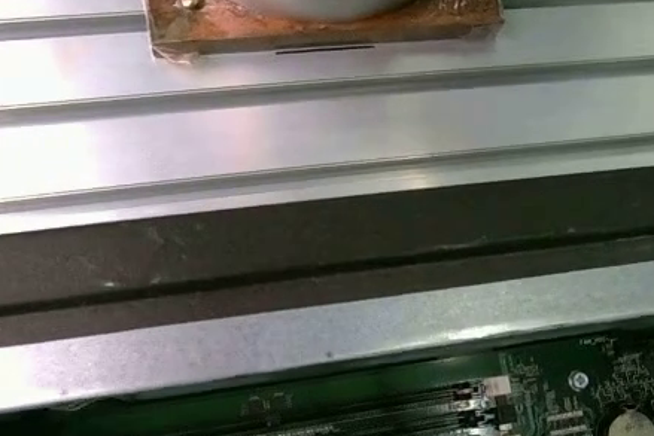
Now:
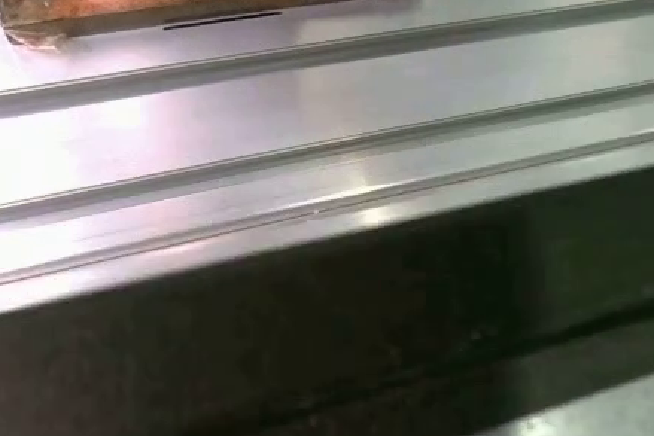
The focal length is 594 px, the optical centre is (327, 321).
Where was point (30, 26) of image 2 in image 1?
[172, 44]
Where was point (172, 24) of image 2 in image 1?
[283, 50]
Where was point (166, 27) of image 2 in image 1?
[278, 52]
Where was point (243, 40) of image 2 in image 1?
[339, 67]
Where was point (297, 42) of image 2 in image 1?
[383, 72]
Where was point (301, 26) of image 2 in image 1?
[389, 59]
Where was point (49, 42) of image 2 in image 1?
[185, 58]
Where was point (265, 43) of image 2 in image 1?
[358, 71]
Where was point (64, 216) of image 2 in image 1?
[181, 198]
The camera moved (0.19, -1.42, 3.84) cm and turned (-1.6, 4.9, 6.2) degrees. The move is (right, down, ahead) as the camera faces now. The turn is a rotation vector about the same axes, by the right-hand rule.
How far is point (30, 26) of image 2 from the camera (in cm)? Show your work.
Match in image 1: (172, 44)
Lens distortion: small
With the camera's turn undone = (172, 44) rotated by (1.6, -4.9, -6.2) degrees = (82, 37)
Parallax in x = 82 − 30 = 52 px
Pixels from centre = 82 − 327 = -245 px
Depth = (focal length × move right − pixels from centre × move ahead) ÷ parallax = (594 × 0.19 − (-245) × 3.84) ÷ 52 = (112.86 − (-940.8)) ÷ 52 = 1053.66 ÷ 52 = 20.3 cm
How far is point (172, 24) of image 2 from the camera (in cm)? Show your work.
Match in image 1: (283, 50)
Lens distortion: small
With the camera's turn undone = (283, 50) rotated by (1.6, -4.9, -6.2) degrees = (200, 36)
Parallax in x = 200 − 172 = 28 px
Pixels from centre = 200 − 327 = -127 px
Depth = (focal length × move right − pixels from centre × move ahead) ÷ parallax = (594 × 0.19 − (-127) × 3.84) ÷ 28 = (112.86 − (-487.68)) ÷ 28 = 600.54 ÷ 28 = 21.4 cm
